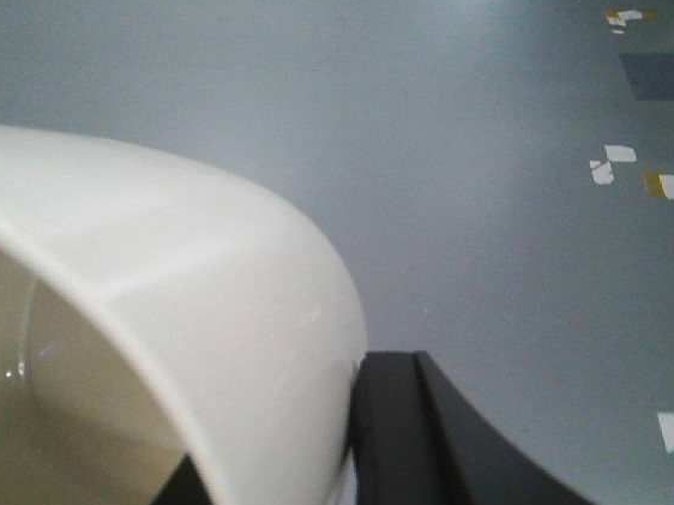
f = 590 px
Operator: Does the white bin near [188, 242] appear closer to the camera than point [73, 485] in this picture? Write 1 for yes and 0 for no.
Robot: 1
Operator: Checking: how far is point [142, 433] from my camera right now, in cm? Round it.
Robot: roughly 16 cm
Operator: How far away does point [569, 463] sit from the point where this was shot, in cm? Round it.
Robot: roughly 109 cm
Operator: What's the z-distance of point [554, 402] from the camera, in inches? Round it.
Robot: roughly 46 in
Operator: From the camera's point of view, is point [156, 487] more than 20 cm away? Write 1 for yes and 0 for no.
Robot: 0
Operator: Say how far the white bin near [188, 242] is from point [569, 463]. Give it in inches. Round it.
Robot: roughly 46 in
